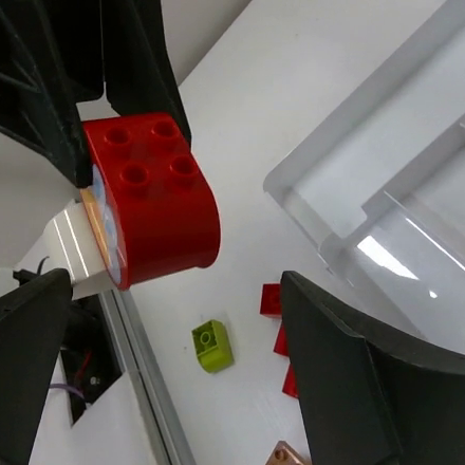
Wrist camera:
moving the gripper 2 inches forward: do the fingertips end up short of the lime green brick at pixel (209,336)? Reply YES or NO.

YES

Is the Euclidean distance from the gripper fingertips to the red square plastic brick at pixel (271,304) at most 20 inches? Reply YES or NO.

YES

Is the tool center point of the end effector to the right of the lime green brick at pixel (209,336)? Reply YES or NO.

NO

